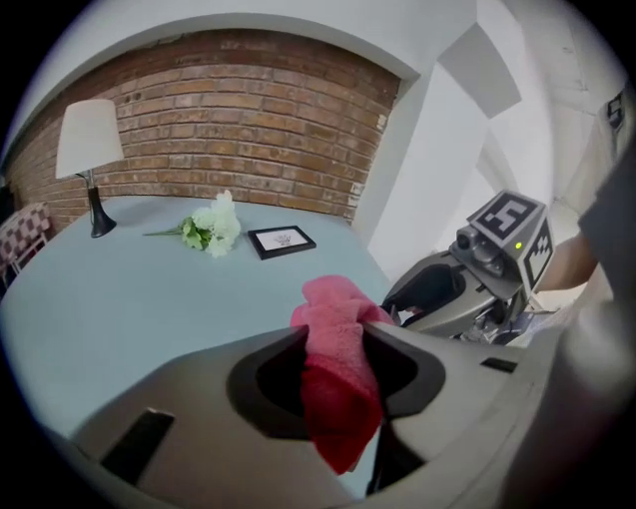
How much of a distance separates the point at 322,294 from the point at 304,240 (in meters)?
0.312

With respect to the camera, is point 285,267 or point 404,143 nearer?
point 285,267

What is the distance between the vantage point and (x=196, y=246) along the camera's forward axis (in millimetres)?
288

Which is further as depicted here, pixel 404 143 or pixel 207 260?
pixel 404 143

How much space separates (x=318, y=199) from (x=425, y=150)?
1.488 feet

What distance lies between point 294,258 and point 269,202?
354mm

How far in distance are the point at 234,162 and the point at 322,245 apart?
0.452 meters

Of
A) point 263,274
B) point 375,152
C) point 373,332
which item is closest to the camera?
point 373,332

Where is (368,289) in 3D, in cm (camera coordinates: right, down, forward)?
(11.5, 8.1, 32.4)

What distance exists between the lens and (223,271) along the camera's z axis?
0.869 ft

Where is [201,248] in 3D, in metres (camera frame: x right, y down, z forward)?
(-0.260, -0.013, 0.290)

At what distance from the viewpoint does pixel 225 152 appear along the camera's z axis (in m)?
0.434

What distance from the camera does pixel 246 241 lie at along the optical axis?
0.363 meters

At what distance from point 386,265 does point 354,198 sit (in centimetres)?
35.4

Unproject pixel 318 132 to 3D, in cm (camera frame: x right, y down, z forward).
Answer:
(-0.4, -44.9, 45.9)

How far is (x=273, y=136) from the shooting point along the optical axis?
441 mm

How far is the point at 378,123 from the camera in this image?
18.08 inches

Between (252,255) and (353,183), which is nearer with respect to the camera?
(252,255)

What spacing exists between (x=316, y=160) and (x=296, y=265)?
1.424ft

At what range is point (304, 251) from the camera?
38.9cm

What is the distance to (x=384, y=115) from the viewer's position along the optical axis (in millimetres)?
439

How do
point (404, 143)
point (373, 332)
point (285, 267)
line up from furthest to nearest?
point (404, 143) > point (285, 267) > point (373, 332)

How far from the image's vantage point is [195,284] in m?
0.223
